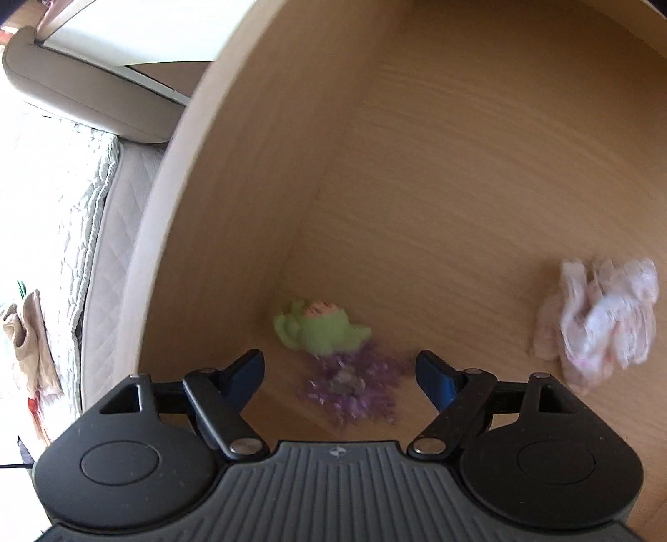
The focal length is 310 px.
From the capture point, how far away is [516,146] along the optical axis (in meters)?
0.143

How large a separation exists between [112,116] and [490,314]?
74.0 cm

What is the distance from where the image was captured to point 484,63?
0.462ft

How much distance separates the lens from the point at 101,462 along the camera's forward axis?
4.1cm

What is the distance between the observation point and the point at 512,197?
14.7cm

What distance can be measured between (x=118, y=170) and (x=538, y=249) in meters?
0.764

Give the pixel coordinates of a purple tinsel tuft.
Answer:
(354, 388)

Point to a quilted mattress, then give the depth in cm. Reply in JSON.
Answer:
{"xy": [84, 209], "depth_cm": 47.8}

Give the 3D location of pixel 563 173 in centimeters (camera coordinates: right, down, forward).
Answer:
(12.9, -6.4, 13.5)

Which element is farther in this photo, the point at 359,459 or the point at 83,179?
the point at 83,179

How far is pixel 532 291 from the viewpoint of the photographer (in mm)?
148

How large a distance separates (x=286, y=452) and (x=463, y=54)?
0.718 feet

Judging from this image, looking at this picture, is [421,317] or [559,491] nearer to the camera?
[559,491]

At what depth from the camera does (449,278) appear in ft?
0.529

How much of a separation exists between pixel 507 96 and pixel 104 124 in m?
0.712

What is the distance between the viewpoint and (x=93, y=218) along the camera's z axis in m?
0.499

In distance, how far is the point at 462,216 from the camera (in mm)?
156

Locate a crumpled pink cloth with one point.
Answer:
[596, 321]

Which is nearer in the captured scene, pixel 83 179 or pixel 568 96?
pixel 568 96

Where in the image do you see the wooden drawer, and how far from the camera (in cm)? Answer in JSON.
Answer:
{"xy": [417, 188], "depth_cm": 16.2}

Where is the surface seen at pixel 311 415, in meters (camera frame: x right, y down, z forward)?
(-0.017, 0.079, 0.175)
